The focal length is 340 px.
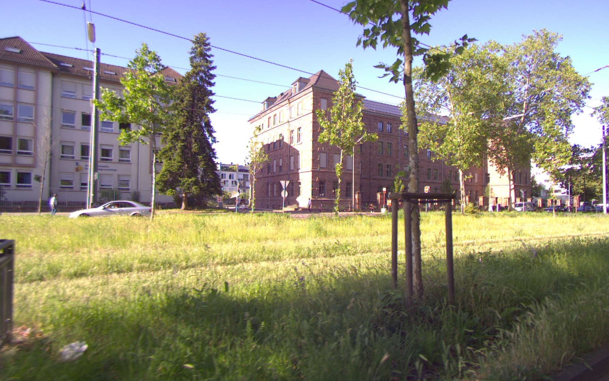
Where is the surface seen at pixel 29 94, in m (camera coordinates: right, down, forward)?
(-28.00, -9.41, 34.26)

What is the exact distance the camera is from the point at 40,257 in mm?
6805

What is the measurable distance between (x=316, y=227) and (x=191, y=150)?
1129 inches

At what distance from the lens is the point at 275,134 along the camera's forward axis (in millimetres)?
55322

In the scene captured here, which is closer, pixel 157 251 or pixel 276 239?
pixel 157 251

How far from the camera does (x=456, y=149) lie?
22609mm

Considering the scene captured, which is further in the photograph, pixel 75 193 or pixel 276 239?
pixel 75 193

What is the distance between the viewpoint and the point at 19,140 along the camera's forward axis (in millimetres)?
38385

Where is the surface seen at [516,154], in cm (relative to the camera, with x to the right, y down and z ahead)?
(2529, -416, 4041)

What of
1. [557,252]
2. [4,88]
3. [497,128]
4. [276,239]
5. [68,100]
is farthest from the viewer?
[497,128]

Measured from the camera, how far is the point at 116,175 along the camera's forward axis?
39080 mm

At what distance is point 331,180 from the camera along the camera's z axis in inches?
1883

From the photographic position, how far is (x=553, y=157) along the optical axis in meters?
27.6

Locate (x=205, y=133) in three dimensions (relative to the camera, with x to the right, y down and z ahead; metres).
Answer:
(-10.25, -5.60, 34.77)

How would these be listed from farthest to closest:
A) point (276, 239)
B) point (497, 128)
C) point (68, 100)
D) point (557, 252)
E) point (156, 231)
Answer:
1. point (497, 128)
2. point (68, 100)
3. point (156, 231)
4. point (276, 239)
5. point (557, 252)

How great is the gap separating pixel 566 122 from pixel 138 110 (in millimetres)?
51432

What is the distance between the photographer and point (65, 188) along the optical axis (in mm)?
36579

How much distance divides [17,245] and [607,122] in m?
74.1

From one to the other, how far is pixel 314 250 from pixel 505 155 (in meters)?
44.3

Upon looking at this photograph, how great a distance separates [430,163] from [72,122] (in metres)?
59.4

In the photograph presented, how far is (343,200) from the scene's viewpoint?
4872cm

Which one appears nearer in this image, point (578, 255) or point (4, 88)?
point (578, 255)

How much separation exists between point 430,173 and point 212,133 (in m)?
46.6
